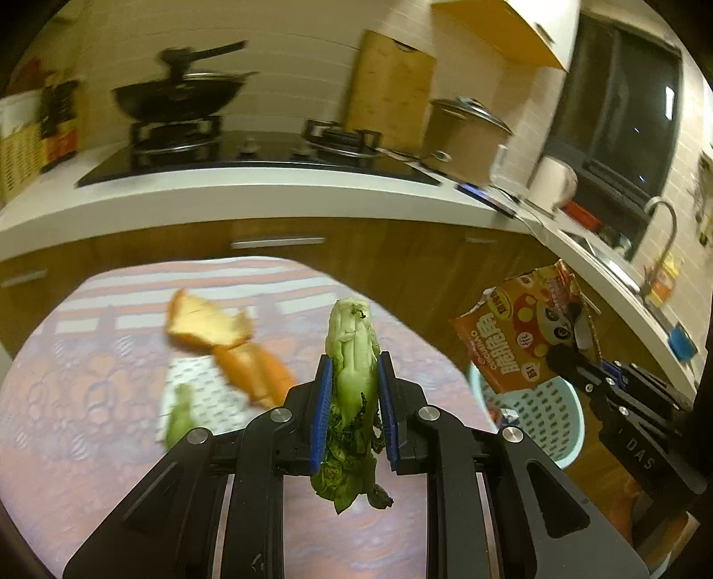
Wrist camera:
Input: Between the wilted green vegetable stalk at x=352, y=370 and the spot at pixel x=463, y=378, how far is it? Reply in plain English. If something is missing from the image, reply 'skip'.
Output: Approximately 9.5 in.
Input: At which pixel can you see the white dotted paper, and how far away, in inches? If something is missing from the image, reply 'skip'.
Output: x=210, y=397, 7.8 in
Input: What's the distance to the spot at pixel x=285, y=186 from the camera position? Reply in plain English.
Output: Looks like 13.3 in.
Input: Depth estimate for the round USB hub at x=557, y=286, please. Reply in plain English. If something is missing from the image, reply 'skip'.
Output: skip
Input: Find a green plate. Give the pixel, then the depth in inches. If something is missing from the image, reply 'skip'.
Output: skip
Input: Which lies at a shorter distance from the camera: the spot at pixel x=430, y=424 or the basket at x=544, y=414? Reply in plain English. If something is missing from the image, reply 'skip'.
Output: The nearer one is the spot at pixel x=430, y=424.
